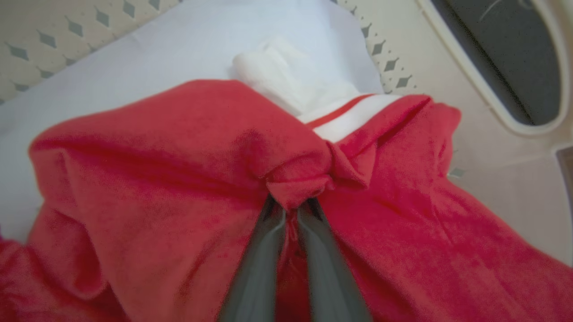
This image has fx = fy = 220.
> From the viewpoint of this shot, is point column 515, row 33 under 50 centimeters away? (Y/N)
Y
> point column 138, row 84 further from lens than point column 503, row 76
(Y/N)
N
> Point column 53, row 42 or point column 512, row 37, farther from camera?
Seen from the camera, of point column 53, row 42 and point column 512, row 37 the further one is point column 512, row 37.
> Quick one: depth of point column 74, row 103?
The z-distance from the camera to point column 74, row 103 is 11.0 centimeters.
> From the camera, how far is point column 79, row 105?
In this image, the depth of point column 79, row 105 is roughly 11.1 centimeters.
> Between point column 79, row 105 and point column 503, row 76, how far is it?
The distance from point column 503, row 76 to point column 79, row 105 is 40.2 centimeters.
